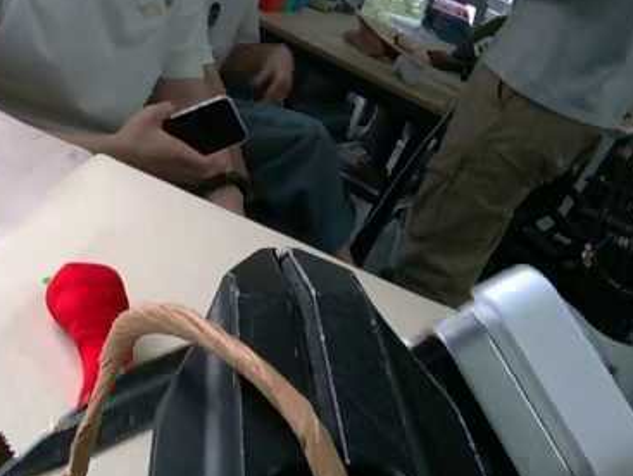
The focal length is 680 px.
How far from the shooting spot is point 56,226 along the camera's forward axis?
531 millimetres

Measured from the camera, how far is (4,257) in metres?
0.47

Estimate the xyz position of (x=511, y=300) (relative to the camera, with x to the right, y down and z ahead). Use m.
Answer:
(0.038, 0.012, 0.137)

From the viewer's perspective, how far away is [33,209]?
53.9cm

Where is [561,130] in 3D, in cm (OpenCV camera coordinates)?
(44.9, -20.0, 131.8)

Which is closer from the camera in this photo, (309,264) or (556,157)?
(309,264)

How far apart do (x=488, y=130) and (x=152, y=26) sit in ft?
2.35

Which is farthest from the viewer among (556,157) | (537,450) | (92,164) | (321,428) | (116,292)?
(556,157)

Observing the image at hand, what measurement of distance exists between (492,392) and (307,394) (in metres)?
0.08

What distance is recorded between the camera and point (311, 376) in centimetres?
6.6

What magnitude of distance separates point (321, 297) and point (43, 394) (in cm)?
35.4

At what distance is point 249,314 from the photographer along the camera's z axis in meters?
0.07

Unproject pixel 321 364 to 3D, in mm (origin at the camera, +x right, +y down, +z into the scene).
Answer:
(0, 12, 66)

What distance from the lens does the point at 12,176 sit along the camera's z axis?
57.0cm

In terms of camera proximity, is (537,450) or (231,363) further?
(537,450)

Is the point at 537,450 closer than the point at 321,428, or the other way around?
the point at 321,428

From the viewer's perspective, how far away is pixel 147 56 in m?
0.89

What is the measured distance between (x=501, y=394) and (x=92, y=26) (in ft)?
2.59

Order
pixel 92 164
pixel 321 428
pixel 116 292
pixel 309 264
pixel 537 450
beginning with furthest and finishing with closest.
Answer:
pixel 92 164, pixel 116 292, pixel 537 450, pixel 309 264, pixel 321 428

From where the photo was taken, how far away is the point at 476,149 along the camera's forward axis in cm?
135.7

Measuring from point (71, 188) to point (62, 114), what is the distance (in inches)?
10.69

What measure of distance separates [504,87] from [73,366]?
3.613 feet

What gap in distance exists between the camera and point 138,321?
77 millimetres
